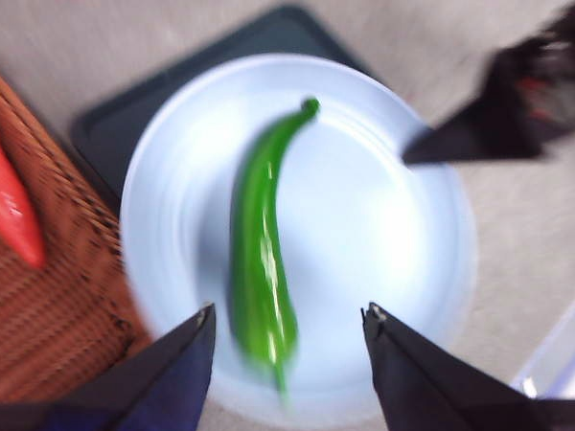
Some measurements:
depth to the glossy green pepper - 9 inches
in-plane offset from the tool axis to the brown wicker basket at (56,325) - 6 inches left; 4 inches down
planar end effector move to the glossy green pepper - 1 inch left; 2 inches down
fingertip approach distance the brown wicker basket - 6 inches
